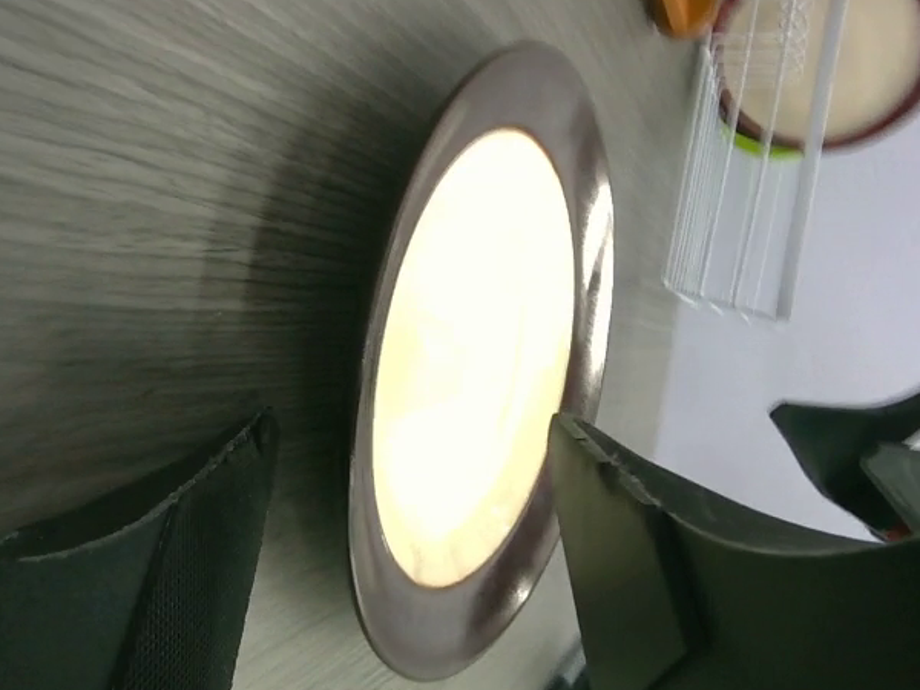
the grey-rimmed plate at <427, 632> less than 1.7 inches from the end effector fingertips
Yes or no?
no

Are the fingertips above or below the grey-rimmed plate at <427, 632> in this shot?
above

